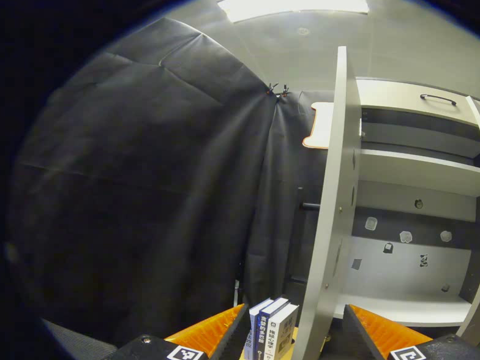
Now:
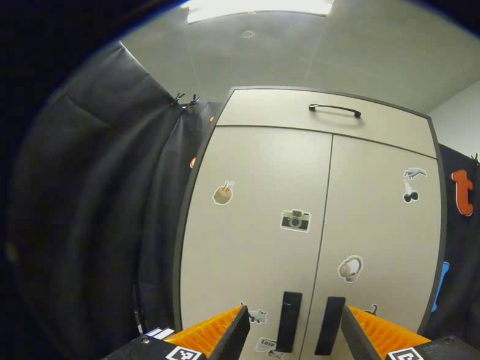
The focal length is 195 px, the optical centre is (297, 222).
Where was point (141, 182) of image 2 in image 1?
[254, 158]
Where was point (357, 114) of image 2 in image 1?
[453, 103]
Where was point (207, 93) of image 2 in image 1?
[294, 84]
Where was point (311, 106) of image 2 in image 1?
[422, 96]
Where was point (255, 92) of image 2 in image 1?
[374, 82]
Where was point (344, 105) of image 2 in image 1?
[443, 97]
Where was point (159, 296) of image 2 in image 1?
[267, 266]
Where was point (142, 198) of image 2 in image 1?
[255, 173]
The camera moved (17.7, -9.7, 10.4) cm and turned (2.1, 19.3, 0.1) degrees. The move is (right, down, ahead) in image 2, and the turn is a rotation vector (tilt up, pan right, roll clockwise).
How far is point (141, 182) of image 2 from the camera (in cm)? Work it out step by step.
Match in image 1: (254, 158)
Lens distortion: too large to triangulate
Depth ≈ 55.8 cm
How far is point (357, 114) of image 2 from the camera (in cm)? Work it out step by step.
Match in image 1: (453, 103)
Lens distortion: too large to triangulate
Depth ≈ 33.9 cm
